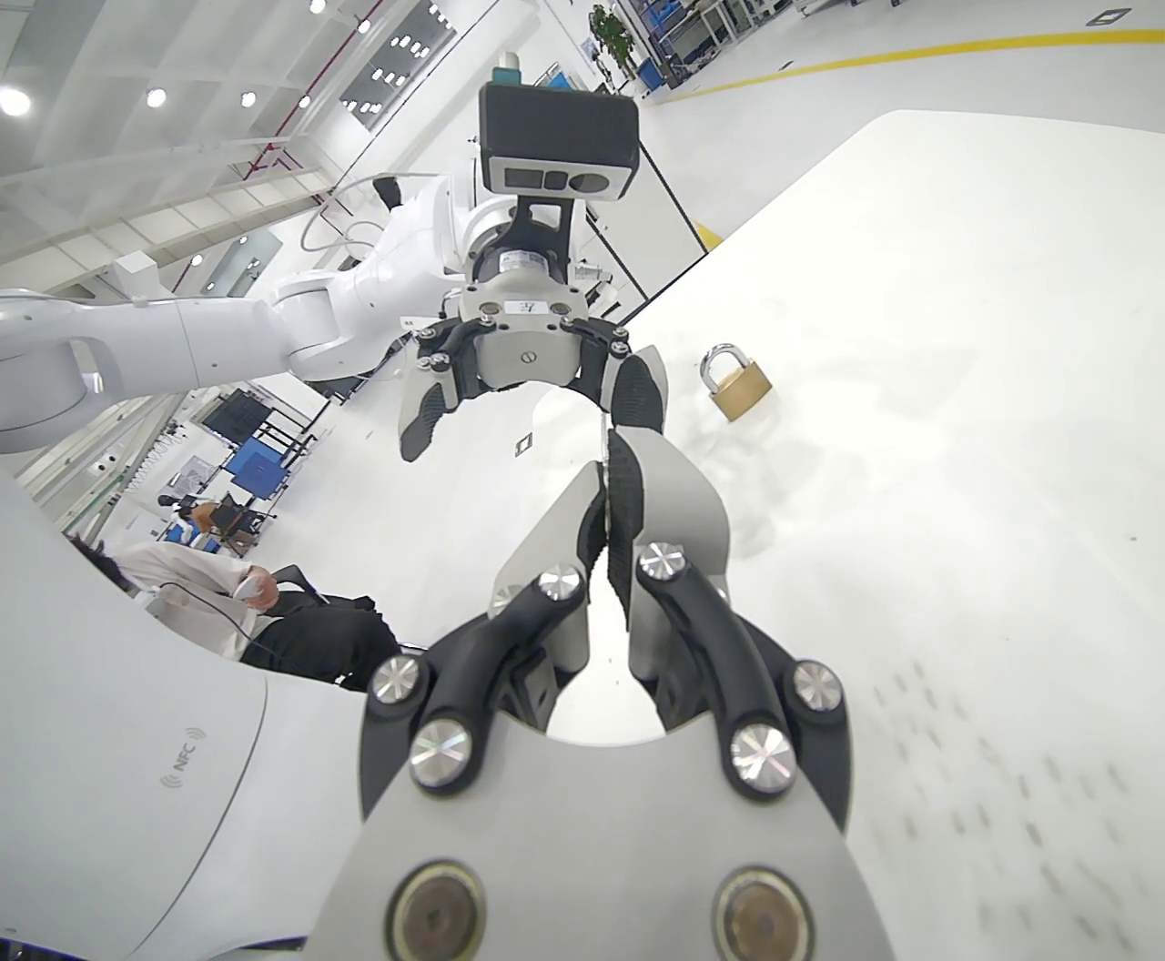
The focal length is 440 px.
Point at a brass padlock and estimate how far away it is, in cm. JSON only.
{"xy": [746, 385], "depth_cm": 35.4}
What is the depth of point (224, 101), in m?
4.298
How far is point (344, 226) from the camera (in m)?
5.476
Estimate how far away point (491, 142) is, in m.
0.168
